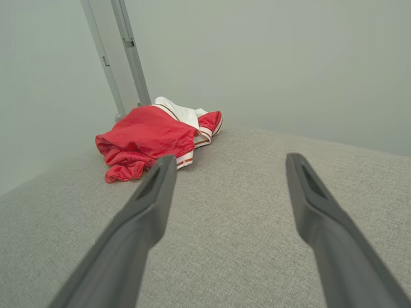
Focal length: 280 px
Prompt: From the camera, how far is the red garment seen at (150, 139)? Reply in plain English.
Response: The camera is separated from the red garment seen at (150, 139) by 40.7 centimetres.

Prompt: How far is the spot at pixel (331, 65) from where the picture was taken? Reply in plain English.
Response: In this image, the depth of the spot at pixel (331, 65) is roughly 62.3 centimetres.

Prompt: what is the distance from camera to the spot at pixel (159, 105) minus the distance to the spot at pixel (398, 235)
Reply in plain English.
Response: The camera's distance to the spot at pixel (159, 105) is greater than its distance to the spot at pixel (398, 235) by 21.2 centimetres.

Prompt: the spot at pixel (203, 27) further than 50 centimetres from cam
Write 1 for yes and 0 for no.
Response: 1

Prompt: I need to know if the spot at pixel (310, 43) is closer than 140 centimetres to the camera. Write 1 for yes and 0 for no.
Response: 1

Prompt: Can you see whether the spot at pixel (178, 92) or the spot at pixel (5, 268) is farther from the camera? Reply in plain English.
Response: Seen from the camera, of the spot at pixel (178, 92) and the spot at pixel (5, 268) the further one is the spot at pixel (178, 92).

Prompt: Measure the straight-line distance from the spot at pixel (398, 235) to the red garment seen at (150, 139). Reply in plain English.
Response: distance from the spot at pixel (398, 235) to the red garment seen at (150, 139) is roughly 31.8 centimetres

